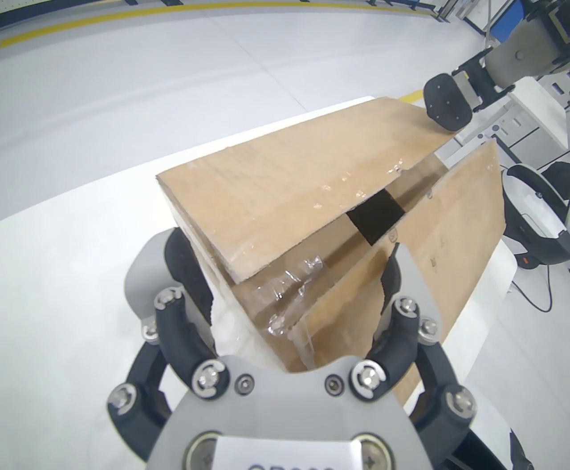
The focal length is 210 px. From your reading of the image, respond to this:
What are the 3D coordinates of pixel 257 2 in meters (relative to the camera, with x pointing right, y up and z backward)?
(-0.309, 2.076, -1.766)

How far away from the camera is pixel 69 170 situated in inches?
32.10

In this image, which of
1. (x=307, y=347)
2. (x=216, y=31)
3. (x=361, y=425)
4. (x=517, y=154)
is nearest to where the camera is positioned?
(x=361, y=425)

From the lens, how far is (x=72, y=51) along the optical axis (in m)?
1.06

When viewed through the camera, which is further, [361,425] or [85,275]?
[85,275]

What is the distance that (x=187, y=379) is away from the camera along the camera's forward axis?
2.41 inches

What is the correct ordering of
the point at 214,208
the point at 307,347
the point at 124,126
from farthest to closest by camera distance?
the point at 124,126 → the point at 214,208 → the point at 307,347

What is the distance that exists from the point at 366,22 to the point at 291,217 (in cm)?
339.3

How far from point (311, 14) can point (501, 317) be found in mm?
3008

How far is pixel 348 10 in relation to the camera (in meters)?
2.27

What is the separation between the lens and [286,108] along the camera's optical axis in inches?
52.79

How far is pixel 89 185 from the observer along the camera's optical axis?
0.949ft

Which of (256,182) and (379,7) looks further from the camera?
(379,7)

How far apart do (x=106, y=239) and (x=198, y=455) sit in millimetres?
322

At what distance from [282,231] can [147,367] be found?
0.08 m

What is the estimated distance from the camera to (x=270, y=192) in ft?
0.47

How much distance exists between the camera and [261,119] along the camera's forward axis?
48.73 inches

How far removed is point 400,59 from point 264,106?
76.25 inches

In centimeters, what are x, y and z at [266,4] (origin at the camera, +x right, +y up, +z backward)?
(-23.8, 210.2, -180.1)

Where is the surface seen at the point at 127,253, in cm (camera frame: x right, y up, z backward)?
(-21.8, -2.4, -27.4)

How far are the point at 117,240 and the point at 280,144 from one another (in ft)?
0.84

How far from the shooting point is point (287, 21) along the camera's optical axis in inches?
70.58

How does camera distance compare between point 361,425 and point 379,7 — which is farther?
point 379,7
